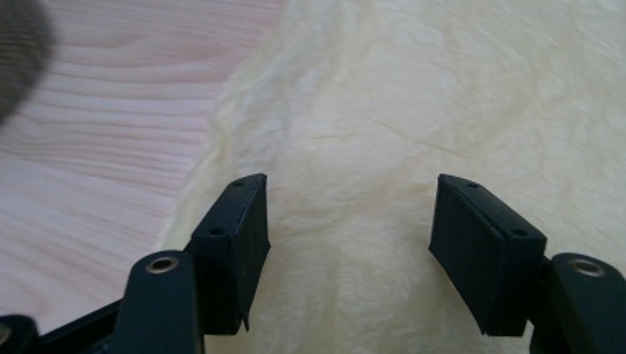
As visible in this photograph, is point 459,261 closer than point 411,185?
Yes

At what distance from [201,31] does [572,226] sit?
18.9cm

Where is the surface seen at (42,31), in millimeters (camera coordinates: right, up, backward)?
(-154, 83, -202)

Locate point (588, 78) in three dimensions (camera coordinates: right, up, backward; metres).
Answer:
(0.117, 0.042, -0.144)

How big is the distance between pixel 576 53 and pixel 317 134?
0.401 ft

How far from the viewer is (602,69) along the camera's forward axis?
14.6cm

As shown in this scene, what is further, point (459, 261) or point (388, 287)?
point (388, 287)

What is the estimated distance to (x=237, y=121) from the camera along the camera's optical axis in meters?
0.154

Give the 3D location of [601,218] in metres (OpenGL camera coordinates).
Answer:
(0.095, -0.014, -0.112)

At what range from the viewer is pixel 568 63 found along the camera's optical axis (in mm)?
149

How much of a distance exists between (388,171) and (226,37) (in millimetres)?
115

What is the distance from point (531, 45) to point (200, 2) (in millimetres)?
177

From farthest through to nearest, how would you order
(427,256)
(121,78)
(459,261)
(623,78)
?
(121,78) → (623,78) → (427,256) → (459,261)

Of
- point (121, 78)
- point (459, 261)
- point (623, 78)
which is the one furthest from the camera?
point (121, 78)

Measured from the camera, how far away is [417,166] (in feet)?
0.430

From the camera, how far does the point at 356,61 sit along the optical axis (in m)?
0.162

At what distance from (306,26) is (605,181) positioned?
0.475 feet

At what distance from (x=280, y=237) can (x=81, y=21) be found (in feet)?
0.601

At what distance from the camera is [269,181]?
134 millimetres

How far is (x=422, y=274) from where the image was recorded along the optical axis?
0.357 feet

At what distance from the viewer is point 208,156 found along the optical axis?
0.146 m

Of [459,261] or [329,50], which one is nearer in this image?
[459,261]

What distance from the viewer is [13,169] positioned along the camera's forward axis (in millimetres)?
150
